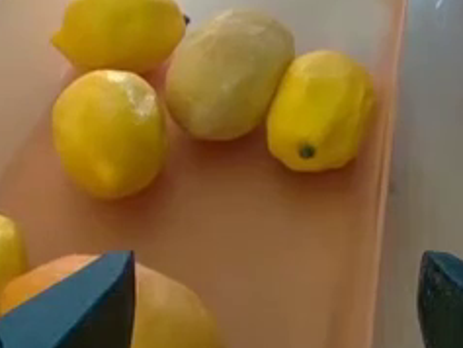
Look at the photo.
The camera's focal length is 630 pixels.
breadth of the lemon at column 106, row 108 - 48 millimetres
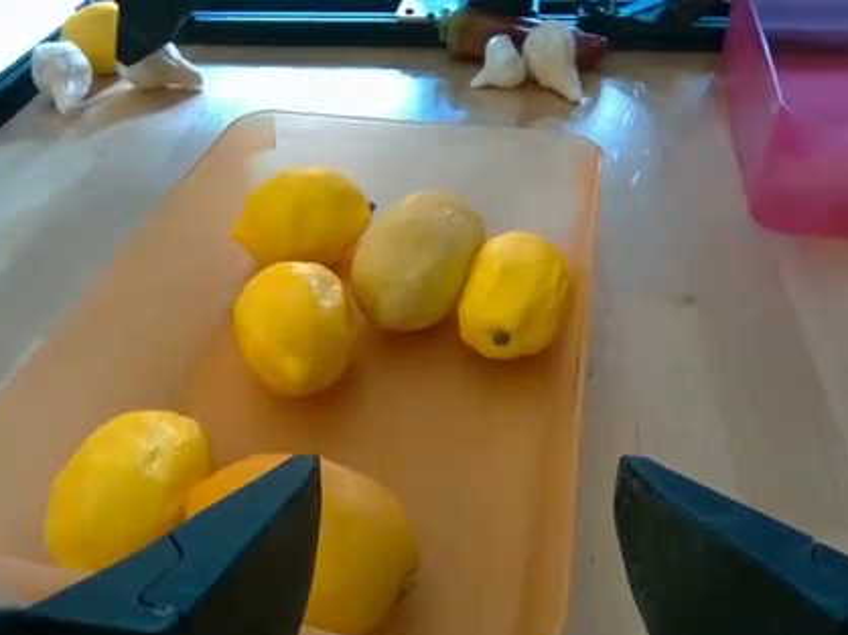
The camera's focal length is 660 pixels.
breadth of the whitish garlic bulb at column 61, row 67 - 55 millimetres
